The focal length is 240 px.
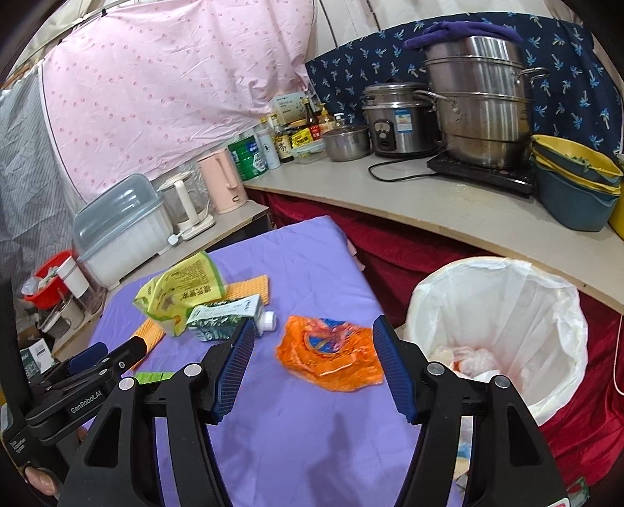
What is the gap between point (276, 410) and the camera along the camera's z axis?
23.1cm

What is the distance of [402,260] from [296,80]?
3.689 ft

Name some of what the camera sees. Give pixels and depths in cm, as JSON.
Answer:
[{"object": "orange wrapper", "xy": [332, 353], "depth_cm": 26.2}, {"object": "bin", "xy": [503, 281], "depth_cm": 28.7}]

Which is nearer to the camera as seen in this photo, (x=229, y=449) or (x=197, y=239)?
(x=229, y=449)

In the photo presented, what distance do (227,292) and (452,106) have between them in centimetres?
59.0

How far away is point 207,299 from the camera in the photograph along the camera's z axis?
0.358m

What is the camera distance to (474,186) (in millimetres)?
451

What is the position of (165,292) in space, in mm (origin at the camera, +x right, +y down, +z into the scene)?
(-225, 46, 318)

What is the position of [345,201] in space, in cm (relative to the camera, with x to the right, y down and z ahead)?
(7.3, -13.9, 53.7)

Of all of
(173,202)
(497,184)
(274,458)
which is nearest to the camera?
(274,458)

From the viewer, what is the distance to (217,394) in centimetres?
6.6

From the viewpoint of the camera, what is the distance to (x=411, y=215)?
0.414 m

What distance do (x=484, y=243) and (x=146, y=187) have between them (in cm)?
98.8

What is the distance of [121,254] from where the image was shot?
25.07 inches

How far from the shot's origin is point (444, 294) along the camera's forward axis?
1.028 ft

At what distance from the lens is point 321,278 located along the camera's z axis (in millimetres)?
398

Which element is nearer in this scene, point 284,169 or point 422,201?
point 422,201

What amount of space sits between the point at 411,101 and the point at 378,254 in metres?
0.490
